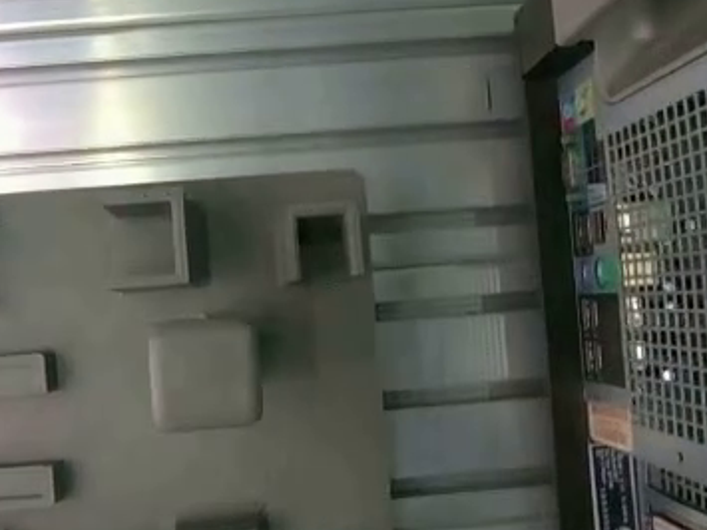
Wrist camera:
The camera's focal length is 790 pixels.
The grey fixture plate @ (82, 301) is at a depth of 13in.
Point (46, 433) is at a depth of 13in.
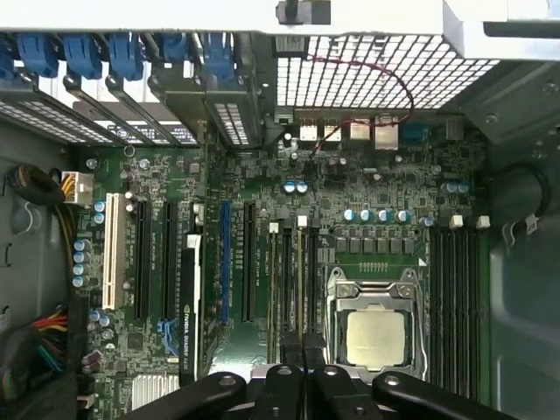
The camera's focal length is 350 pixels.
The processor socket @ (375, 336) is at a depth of 10in.
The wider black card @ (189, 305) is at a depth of 8in.
